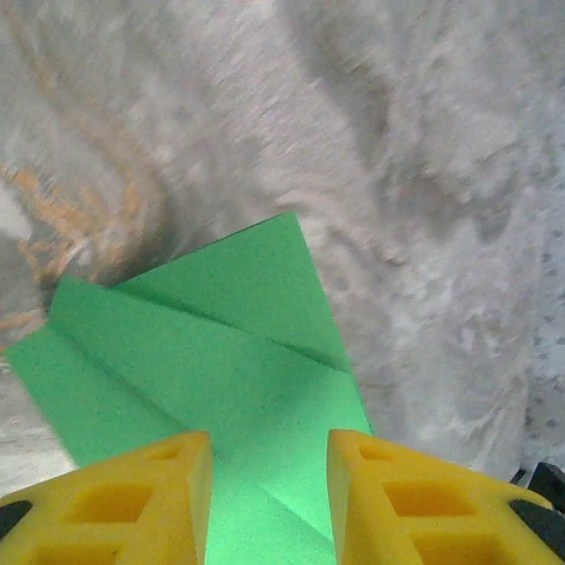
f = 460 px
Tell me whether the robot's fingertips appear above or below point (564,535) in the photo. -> above
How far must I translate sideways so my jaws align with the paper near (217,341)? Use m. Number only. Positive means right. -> -0.015
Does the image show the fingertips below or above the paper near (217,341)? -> below
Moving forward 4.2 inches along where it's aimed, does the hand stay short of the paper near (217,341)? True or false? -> false
